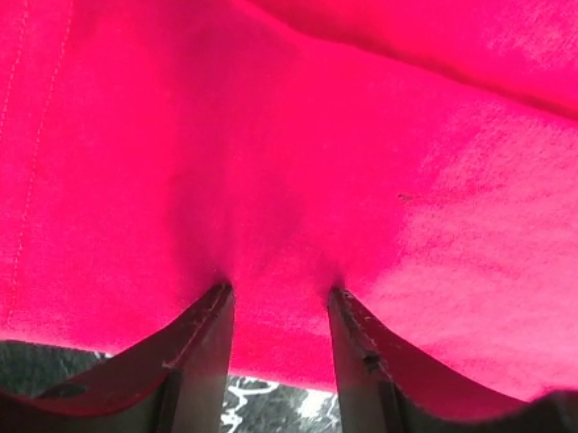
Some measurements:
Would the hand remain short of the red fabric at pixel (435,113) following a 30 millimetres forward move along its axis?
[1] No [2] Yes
[1]
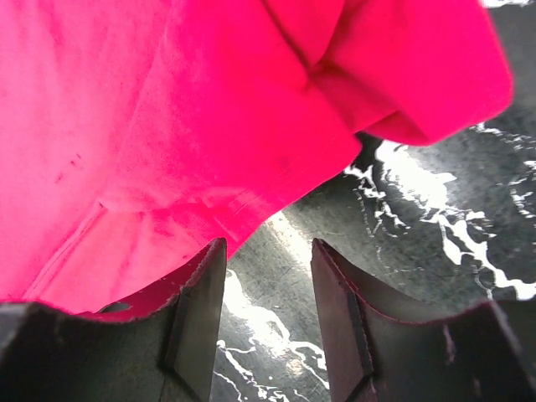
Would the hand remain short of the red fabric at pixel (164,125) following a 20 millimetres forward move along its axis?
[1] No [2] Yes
[2]
